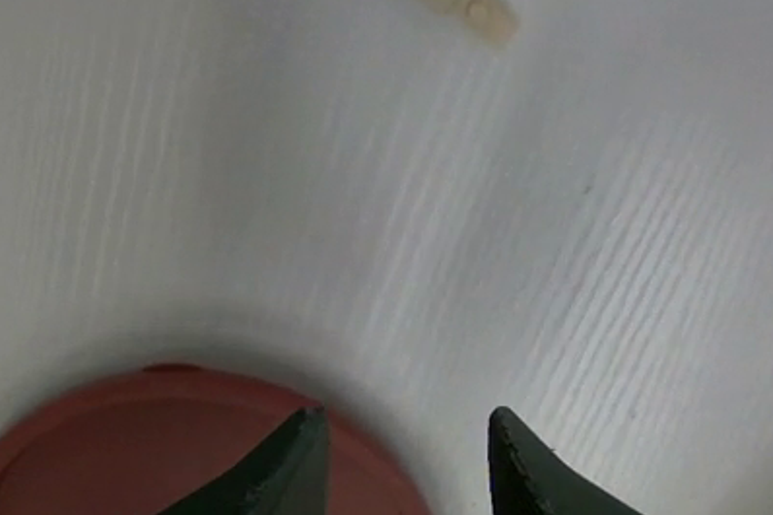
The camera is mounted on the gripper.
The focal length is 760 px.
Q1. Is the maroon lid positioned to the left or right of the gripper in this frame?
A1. left

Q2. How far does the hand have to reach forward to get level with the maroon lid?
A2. about 2.8 centimetres

